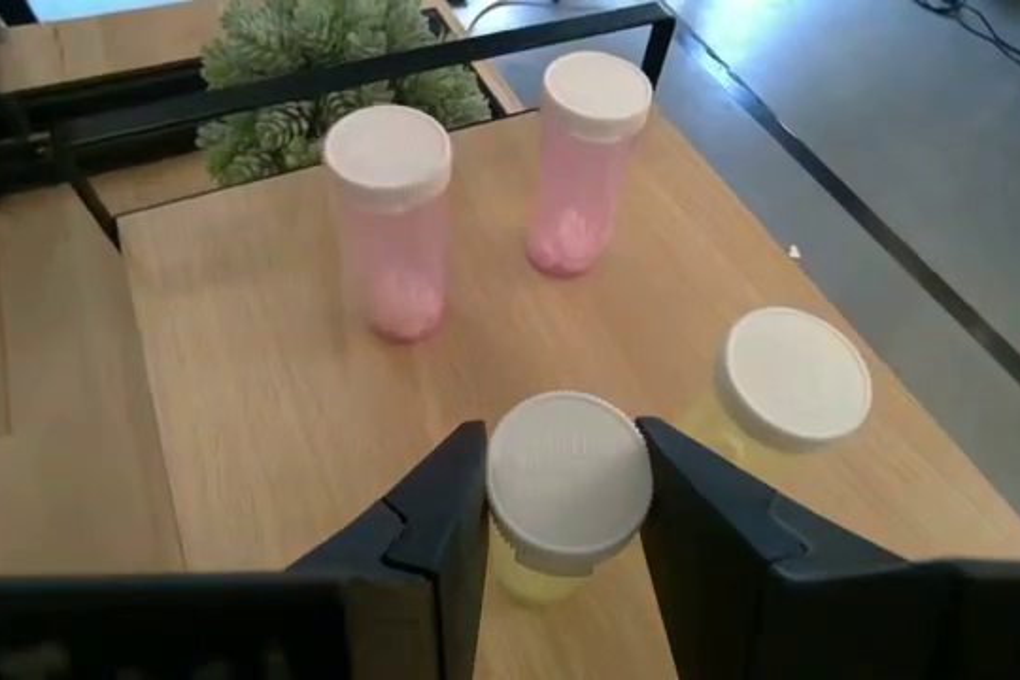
To get the pink bottle located at (597, 87) sharp after focusing on the cap located at (567, 461), would the focus have to move closer in?
Answer:
no
Consider two claims. First: the cap located at (567, 461) is farther from the lens than the pink bottle located at (597, 87). Second: the pink bottle located at (597, 87) is farther from the lens than the cap located at (567, 461). Which one is correct, the first claim or the second claim?
Answer:
the second claim
